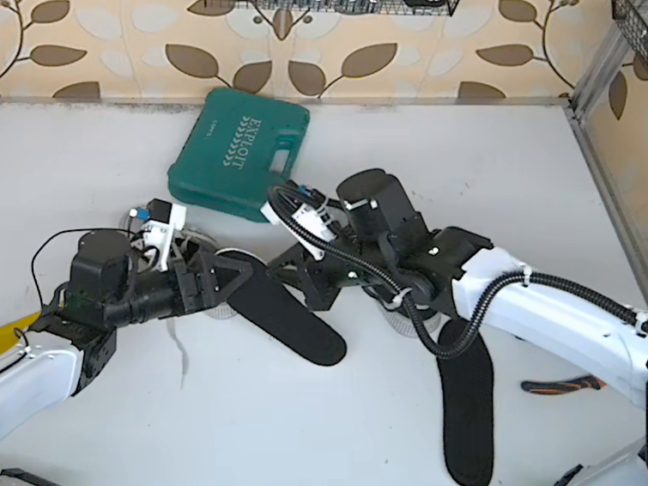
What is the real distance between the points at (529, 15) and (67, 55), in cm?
83.7
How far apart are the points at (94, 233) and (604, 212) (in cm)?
86.2
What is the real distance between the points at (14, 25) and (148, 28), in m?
0.242
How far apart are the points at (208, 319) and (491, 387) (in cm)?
40.8
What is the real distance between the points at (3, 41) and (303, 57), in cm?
55.7
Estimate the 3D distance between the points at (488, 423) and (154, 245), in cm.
50.5
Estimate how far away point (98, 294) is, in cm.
68.6
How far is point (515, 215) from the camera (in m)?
1.067
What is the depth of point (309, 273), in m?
0.716
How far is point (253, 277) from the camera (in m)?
0.790
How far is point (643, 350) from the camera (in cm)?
46.7
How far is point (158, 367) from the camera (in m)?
0.907
